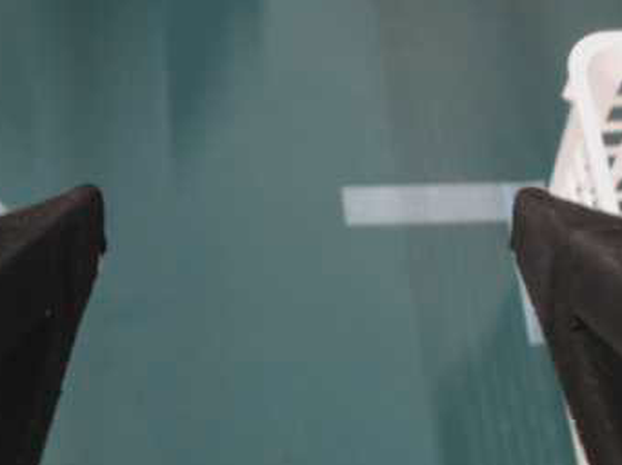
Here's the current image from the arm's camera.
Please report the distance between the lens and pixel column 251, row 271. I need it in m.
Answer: 0.482 metres.
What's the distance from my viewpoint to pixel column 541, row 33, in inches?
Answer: 21.4 inches.
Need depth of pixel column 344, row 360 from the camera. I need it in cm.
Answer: 46.7 centimetres.
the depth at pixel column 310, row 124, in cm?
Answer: 51.6 centimetres.
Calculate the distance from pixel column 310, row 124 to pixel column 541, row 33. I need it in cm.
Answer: 11.9 centimetres.
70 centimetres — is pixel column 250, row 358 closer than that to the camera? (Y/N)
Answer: Y.
